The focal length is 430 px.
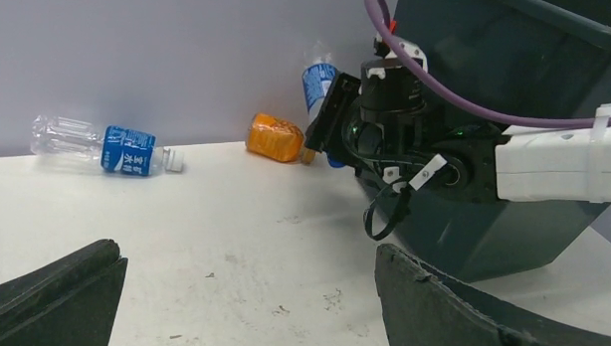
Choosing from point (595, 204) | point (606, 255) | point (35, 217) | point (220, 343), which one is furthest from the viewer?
point (606, 255)

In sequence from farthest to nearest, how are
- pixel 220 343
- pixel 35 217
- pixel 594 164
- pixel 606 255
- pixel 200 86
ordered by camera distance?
pixel 606 255, pixel 200 86, pixel 35 217, pixel 220 343, pixel 594 164

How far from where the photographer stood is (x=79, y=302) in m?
0.11

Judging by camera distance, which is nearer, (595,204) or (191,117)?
(595,204)

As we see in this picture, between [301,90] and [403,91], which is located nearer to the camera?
[403,91]

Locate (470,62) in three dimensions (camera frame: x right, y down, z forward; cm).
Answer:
(17.2, -11.6, 48.0)

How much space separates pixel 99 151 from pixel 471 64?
1.636 ft

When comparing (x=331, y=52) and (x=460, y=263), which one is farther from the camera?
(x=331, y=52)

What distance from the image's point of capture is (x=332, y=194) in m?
0.69

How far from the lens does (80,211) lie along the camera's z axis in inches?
21.44

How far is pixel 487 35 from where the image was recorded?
0.46 metres

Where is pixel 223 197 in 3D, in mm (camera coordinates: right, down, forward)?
(-122, 36, 630)

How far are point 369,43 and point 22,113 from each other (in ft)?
1.81

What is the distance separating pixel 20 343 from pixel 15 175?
60.3 cm

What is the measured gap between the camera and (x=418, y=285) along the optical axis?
0.11m

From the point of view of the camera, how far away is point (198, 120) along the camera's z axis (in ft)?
2.30

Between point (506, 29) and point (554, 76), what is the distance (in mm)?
68

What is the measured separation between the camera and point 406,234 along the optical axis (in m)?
0.62

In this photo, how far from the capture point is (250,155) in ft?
2.39

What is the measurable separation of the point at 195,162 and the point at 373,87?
1.199 feet

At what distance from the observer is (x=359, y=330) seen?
0.49 m

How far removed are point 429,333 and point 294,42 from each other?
0.64 meters

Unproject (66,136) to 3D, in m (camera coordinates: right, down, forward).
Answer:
(-0.341, -0.052, 0.585)
